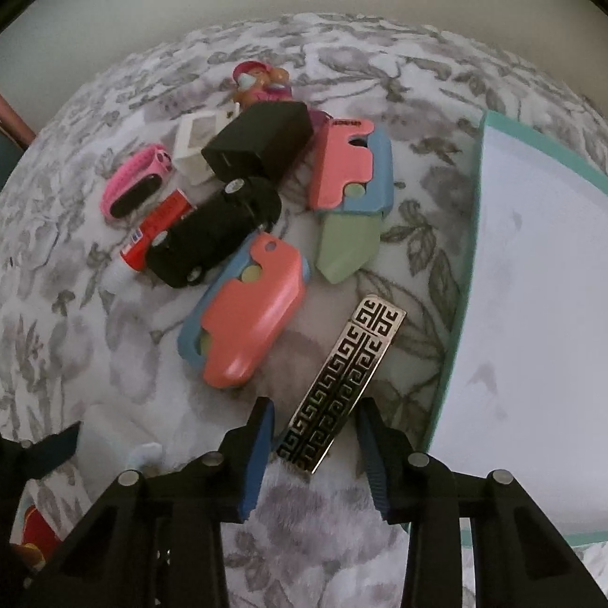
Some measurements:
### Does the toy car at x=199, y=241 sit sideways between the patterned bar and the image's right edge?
no

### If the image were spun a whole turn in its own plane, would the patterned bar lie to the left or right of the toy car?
right

